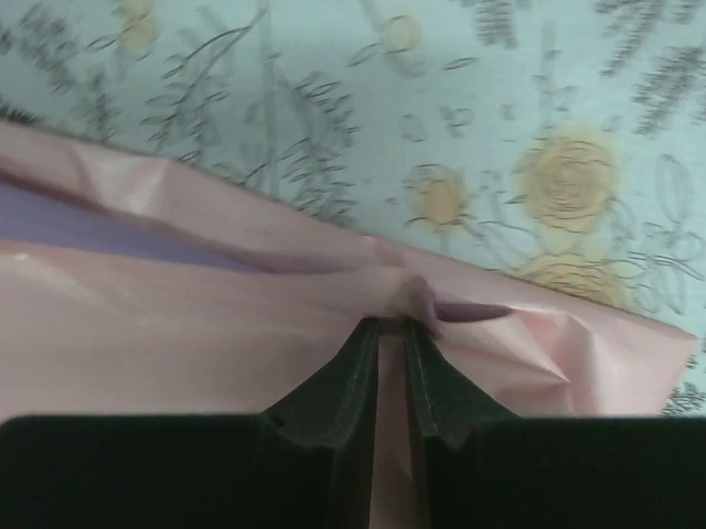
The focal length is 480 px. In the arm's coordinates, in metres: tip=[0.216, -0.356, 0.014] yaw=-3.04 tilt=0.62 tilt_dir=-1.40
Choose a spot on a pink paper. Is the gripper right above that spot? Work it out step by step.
Pink paper: at (76, 331)
Where the gripper would land: (395, 325)
Error right in the image ≈ -0.108 m
Error up in the image ≈ -0.005 m
Image right, in the arm's axes = (cos(yaw), sin(yaw)) = (cos(-3.04), sin(-3.04)) = (-0.995, -0.101)
Image up, in the arm's axes = (-sin(yaw), cos(yaw)) = (0.101, -0.995)
Move = error right · image right + error up · image up = -0.108 · (-0.995, -0.101) + (-0.005) · (0.101, -0.995) = (0.107, 0.016) m
Target = tip + move = (0.216, -0.356) + (0.107, 0.016) = (0.323, -0.340) m
Distance to move = √(0.107² + 0.016²) = 0.108 m
Lined up (within 0.02 m)? 0.108 ≥ 0.02, so no
